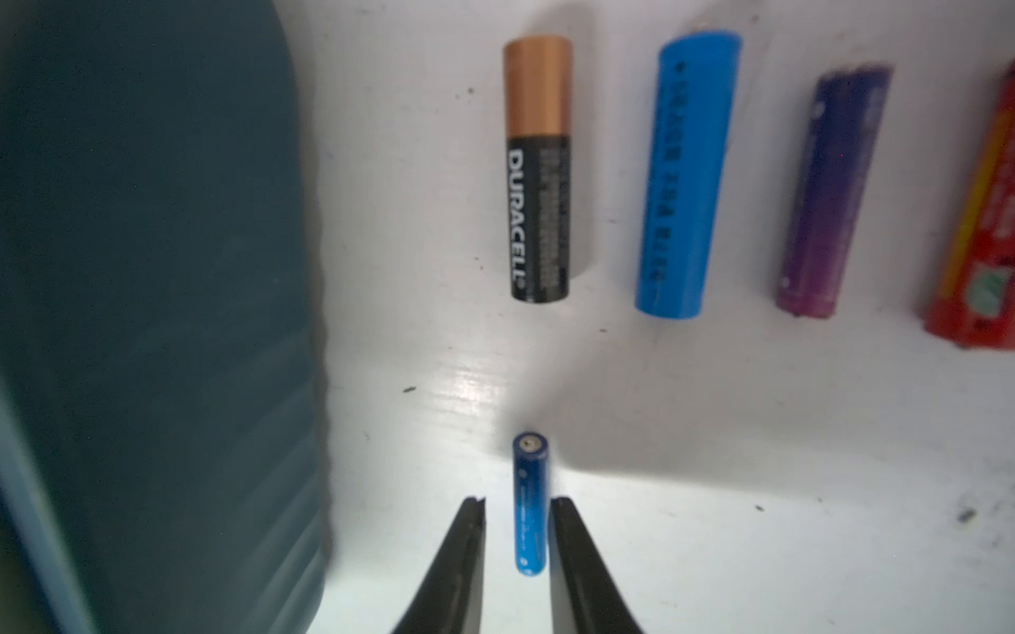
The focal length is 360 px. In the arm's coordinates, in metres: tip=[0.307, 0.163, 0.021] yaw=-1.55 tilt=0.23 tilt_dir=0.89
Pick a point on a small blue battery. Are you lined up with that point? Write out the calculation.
Small blue battery: at (529, 505)
Going straight down, the gripper lands at: (509, 518)
Error right in the picture: about 0.005 m
Error up in the picture: about 0.005 m
Picture right, in the arm's axes = (cos(yaw), sin(yaw)) = (cos(-1.55), sin(-1.55)) = (0.021, -1.000)
Picture up, in the arm's axes = (-sin(yaw), cos(yaw)) = (1.000, 0.021)
Move = error right * picture right + error up * picture up = 0.005 * (0.021, -1.000) + 0.005 * (1.000, 0.021) = (0.005, -0.005) m
Target = tip + move = (0.307, 0.163) + (0.005, -0.005) = (0.312, 0.158) m
Length of the move = sqrt(0.005^2 + (-0.005)^2) = 0.007 m
Lined up (within 0.02 m)? 0.007 < 0.02, so yes
